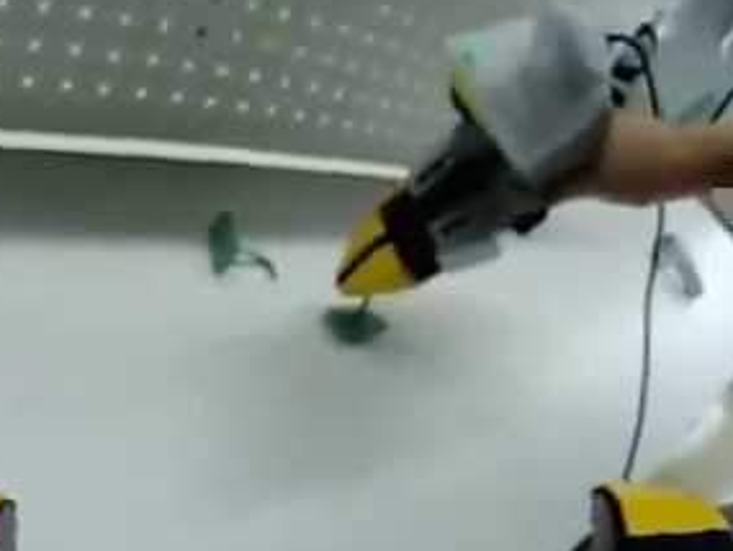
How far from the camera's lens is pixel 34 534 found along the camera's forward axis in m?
0.169

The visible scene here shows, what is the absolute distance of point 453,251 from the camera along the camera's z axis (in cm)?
28.5

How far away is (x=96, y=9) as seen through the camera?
0.855ft

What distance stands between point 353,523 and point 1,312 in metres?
0.203

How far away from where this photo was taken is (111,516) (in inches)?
7.59

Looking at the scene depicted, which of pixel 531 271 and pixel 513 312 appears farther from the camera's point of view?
pixel 531 271

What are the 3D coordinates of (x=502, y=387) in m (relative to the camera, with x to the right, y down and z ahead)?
(0.101, 0.082, 0.389)

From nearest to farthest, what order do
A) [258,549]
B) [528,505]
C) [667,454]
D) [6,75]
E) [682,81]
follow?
1. [258,549]
2. [6,75]
3. [528,505]
4. [667,454]
5. [682,81]

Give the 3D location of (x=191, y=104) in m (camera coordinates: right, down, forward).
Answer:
(-0.120, -0.119, 0.352)

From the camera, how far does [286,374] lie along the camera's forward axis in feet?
0.974

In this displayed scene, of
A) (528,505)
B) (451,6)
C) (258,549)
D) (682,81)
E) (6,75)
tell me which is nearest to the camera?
(258,549)

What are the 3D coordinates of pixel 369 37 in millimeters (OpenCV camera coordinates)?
(5, -177, 382)

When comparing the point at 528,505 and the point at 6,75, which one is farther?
the point at 528,505

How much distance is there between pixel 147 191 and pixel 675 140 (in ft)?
1.061

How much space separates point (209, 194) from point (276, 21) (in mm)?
129

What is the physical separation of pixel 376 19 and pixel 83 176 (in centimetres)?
23.6

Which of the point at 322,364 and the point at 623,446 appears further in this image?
the point at 623,446

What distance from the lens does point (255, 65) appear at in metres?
0.353

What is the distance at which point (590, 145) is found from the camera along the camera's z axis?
0.832 feet

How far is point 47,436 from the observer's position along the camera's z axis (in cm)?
20.0

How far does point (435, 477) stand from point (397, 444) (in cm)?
3.1

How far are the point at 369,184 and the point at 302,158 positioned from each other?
0.074 meters

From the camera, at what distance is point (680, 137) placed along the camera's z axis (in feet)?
0.835
